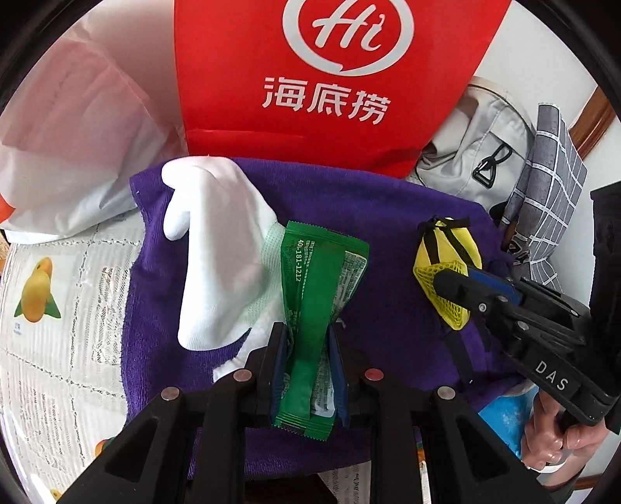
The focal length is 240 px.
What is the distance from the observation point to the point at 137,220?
0.166 m

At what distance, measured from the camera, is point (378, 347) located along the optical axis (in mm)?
165

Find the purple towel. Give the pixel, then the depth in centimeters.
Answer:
(349, 202), 20.5 centimeters

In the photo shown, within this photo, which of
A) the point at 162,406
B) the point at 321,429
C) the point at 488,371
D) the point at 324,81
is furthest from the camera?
the point at 488,371

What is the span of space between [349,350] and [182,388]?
0.098m

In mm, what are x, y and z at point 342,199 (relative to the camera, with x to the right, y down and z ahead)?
(31, -61, 202)

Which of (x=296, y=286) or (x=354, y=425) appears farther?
(x=296, y=286)

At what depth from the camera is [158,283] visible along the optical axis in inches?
4.65

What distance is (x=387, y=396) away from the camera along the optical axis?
2.56 inches

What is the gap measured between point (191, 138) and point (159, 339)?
0.161 m

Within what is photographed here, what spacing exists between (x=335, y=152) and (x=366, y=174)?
1.30 inches

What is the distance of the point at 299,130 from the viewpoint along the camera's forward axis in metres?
0.169

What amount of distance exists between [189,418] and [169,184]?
128mm

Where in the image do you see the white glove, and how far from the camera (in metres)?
[217,252], 0.107 metres

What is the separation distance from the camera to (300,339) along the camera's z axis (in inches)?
4.56

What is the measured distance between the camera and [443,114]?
0.152 meters

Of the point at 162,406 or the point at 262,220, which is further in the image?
the point at 262,220

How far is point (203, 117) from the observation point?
0.480ft

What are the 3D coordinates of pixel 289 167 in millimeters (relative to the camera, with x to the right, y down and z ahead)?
(-14, -81, 177)
